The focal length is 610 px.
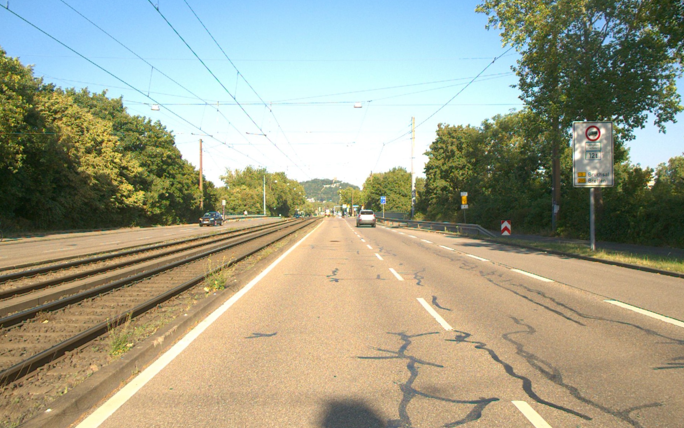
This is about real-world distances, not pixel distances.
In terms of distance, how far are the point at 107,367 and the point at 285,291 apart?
5.91 m

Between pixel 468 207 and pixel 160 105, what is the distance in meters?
25.3

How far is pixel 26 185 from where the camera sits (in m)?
43.4

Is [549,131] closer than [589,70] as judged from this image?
Yes

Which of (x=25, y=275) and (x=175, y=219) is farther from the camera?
(x=175, y=219)

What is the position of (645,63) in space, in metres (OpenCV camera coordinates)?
(14.49, -6.83, 28.83)

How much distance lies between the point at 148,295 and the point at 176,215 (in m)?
68.6

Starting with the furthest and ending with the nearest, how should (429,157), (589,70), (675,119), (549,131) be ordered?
(429,157)
(675,119)
(589,70)
(549,131)

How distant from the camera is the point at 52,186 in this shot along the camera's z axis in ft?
163

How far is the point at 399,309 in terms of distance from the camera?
9.78m

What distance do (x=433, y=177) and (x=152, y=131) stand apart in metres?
33.6

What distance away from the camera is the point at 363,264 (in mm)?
17904

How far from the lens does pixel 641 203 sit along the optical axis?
2867cm

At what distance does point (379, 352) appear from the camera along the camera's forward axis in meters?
6.75

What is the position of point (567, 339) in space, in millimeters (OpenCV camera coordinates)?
(2800, 1488, 7558)

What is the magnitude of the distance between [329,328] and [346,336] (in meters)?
0.58

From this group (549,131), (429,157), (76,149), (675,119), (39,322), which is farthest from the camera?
(429,157)

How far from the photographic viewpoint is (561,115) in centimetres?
2653

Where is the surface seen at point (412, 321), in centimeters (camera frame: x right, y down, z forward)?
(101, 145, 866)

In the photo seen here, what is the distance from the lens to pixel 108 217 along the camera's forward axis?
2340 inches

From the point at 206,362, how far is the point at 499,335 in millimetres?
3660

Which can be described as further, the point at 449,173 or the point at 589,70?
the point at 449,173

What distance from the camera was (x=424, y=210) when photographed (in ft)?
238
